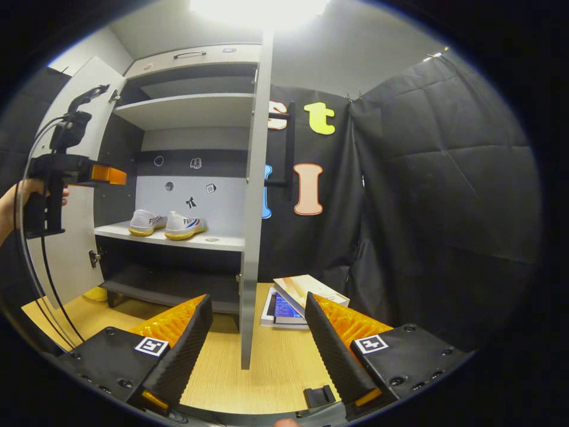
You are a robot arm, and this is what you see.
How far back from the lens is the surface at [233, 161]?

approximately 66.4 cm

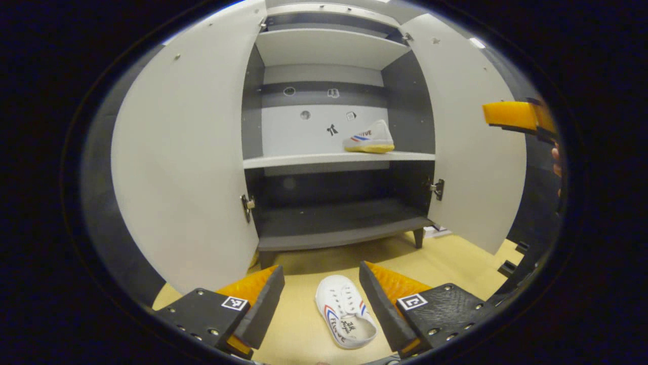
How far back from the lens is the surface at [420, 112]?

approximately 36.0 cm

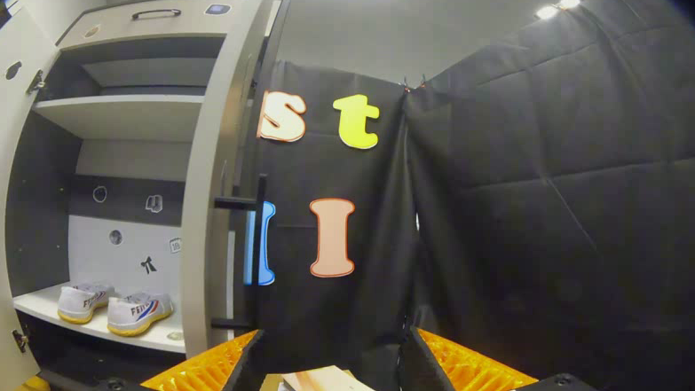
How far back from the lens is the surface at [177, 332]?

approximately 36.9 cm

